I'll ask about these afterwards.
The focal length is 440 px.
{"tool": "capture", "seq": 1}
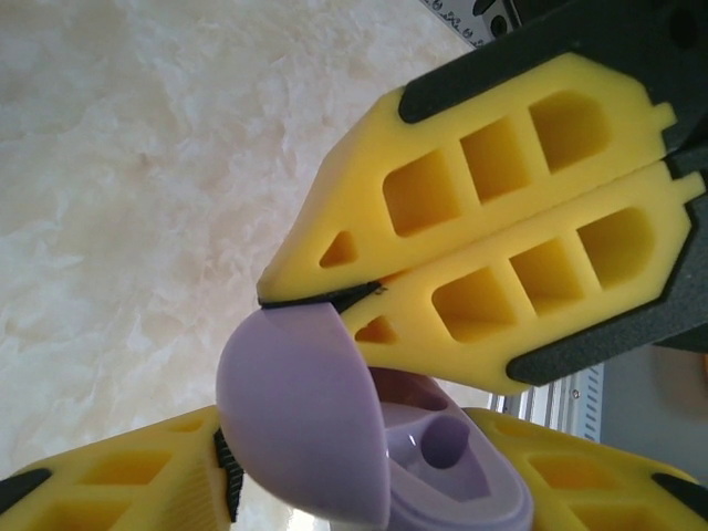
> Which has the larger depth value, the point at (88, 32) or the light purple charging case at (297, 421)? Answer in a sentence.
For the point at (88, 32) versus the light purple charging case at (297, 421), the deeper object is the point at (88, 32).
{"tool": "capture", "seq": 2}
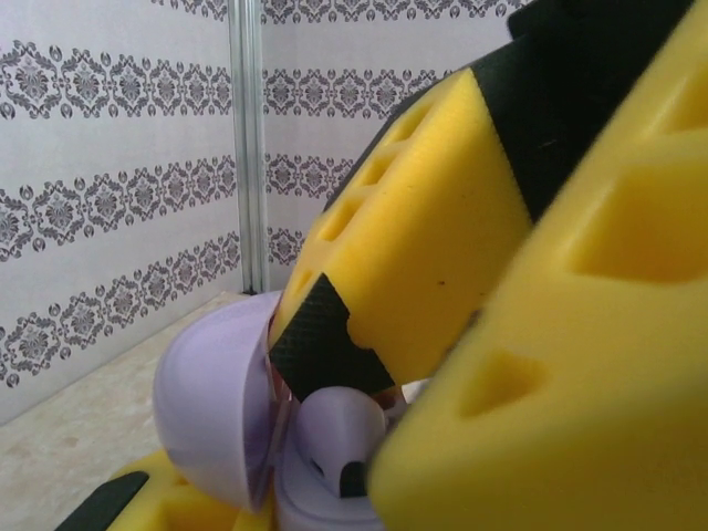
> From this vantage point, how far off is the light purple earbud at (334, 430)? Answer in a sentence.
The range from the camera to the light purple earbud at (334, 430) is 6.9 cm.
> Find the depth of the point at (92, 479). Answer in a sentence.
The camera is separated from the point at (92, 479) by 38.9 cm.
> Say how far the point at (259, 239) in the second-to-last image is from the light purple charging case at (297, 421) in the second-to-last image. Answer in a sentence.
Going straight from the point at (259, 239) in the second-to-last image to the light purple charging case at (297, 421) in the second-to-last image covers 29.5 cm.
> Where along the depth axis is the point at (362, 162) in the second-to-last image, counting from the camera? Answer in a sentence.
The camera sees the point at (362, 162) in the second-to-last image at a depth of 6.4 cm.
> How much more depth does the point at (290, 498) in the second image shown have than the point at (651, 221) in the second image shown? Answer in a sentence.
Relative to the point at (651, 221) in the second image shown, the point at (290, 498) in the second image shown is further back by 3.6 cm.
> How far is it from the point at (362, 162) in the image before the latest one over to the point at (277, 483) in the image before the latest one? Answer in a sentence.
The point at (277, 483) in the image before the latest one lies at a distance from the point at (362, 162) in the image before the latest one of about 4.5 cm.
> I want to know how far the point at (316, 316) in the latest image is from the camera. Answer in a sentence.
Looking through the camera, the point at (316, 316) in the latest image is about 6.9 cm away.
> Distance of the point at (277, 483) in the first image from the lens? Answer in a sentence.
Along the camera's viewing axis, the point at (277, 483) in the first image is 5.3 cm out.
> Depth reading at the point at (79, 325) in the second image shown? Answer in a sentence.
In camera coordinates, the point at (79, 325) in the second image shown has a depth of 51.8 cm.
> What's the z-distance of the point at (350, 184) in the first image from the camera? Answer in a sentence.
In camera coordinates, the point at (350, 184) in the first image has a depth of 6.5 cm.
